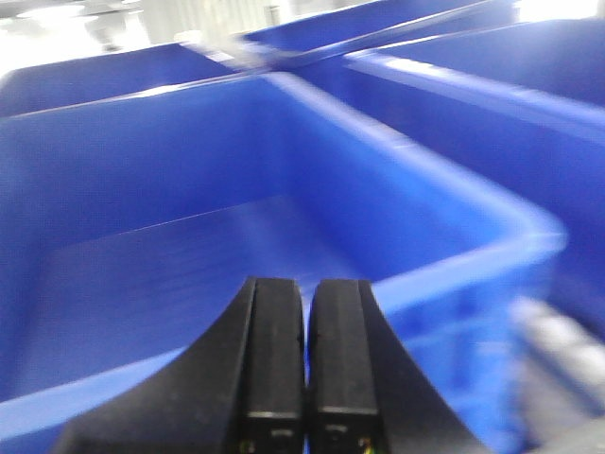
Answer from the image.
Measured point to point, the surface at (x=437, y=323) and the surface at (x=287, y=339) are 12 cm apart.
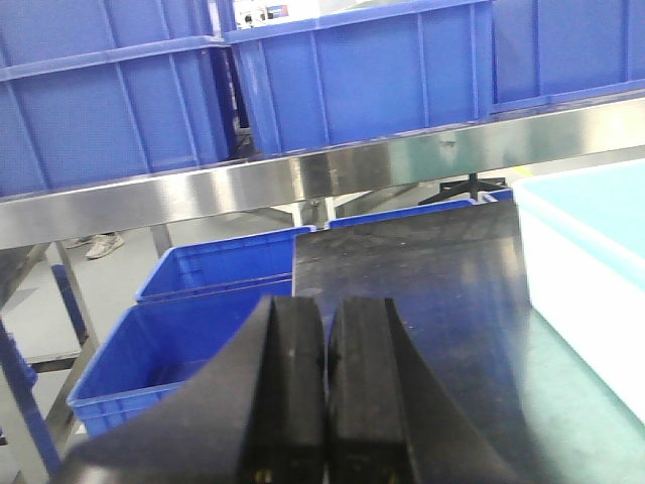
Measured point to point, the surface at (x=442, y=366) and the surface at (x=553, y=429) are 8 cm apart.
